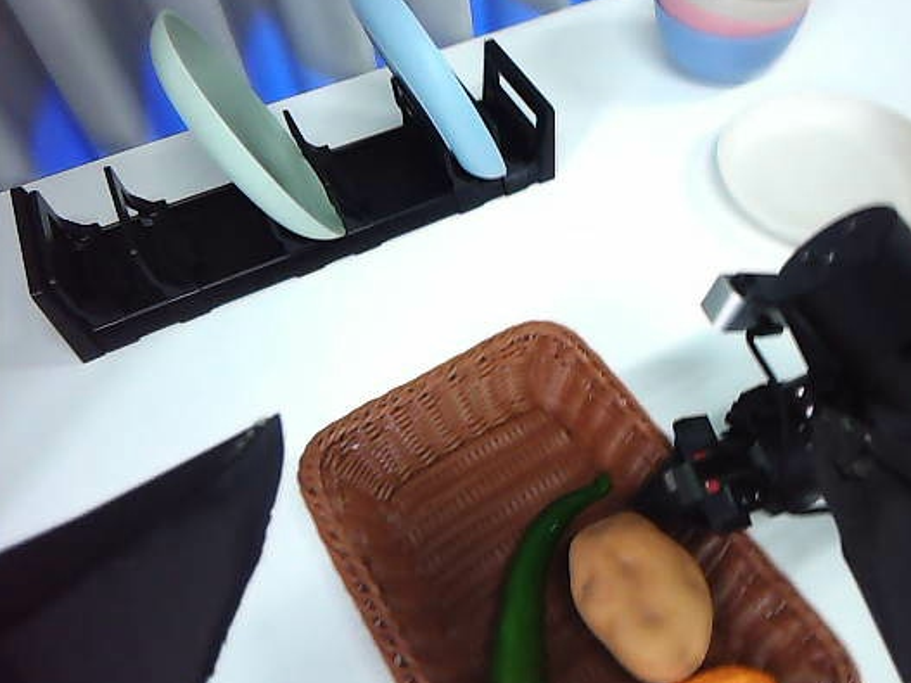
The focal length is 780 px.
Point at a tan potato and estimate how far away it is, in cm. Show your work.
Pixel: (640, 592)
Edge pixels: (579, 533), (704, 658)
Size in the image = √((704 - 579)² + (658 - 533)²) = 177 px
Physical size ≈ 8.8 cm
Depth = focal length · physical size / size in the image = 780 · 8.8 / 177 = 38.8 cm
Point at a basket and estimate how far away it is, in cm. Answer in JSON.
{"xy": [426, 483], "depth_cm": 52.2}
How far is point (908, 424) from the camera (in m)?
0.34
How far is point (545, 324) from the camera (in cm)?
52.9
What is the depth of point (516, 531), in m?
0.50
